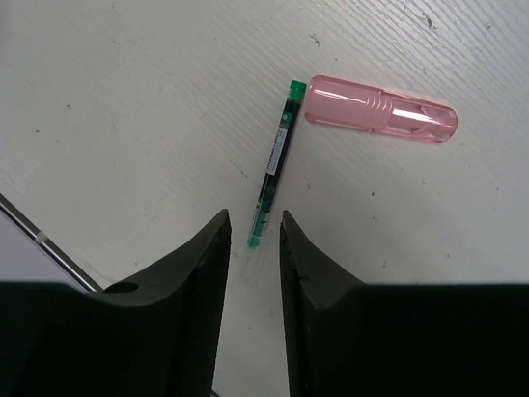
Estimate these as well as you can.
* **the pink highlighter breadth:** 2.4 centimeters.
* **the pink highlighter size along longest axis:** 8.5 centimeters.
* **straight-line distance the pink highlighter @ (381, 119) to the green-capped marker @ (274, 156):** 6.7 centimeters.
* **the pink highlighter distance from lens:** 21.1 centimeters.
